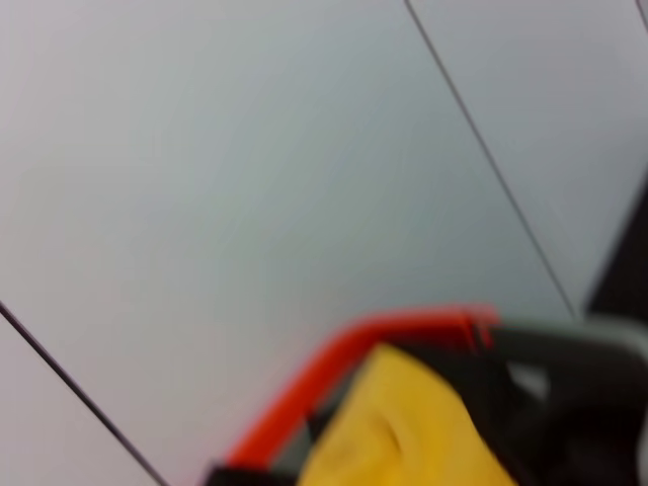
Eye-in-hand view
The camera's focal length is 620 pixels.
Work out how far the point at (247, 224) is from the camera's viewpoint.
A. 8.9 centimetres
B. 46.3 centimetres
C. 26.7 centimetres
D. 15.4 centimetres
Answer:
C.
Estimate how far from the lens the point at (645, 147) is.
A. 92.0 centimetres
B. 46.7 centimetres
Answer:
B.
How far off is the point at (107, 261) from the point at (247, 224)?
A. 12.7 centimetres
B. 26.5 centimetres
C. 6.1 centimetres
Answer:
C.
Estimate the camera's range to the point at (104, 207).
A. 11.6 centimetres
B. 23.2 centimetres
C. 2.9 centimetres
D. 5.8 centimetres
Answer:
B.
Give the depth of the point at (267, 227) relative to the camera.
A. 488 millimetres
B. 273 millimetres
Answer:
B.
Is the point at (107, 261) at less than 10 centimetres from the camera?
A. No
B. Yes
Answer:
A.
